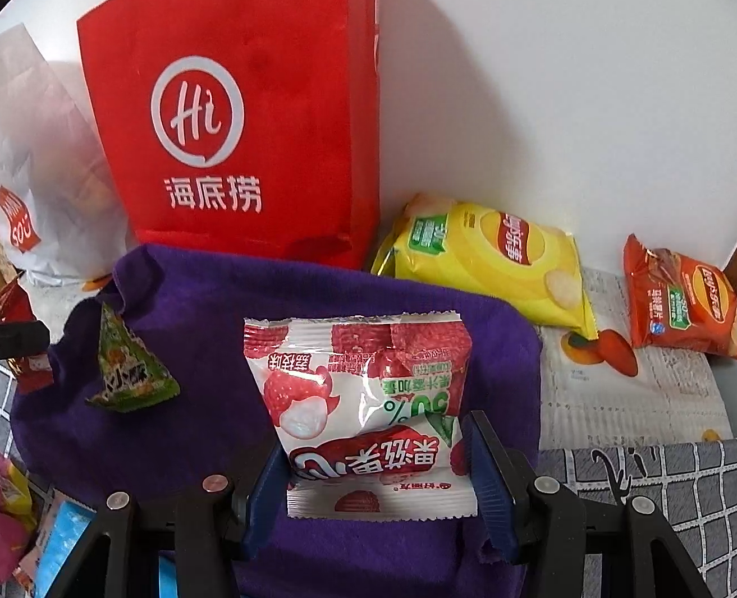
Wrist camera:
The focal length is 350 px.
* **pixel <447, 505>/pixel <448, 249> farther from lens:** pixel <448, 249>
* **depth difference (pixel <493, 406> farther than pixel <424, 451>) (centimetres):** 9
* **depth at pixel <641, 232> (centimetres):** 28
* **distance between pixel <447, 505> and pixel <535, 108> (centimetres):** 30
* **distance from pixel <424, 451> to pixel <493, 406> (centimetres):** 11
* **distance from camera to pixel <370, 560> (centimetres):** 13
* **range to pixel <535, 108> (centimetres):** 24
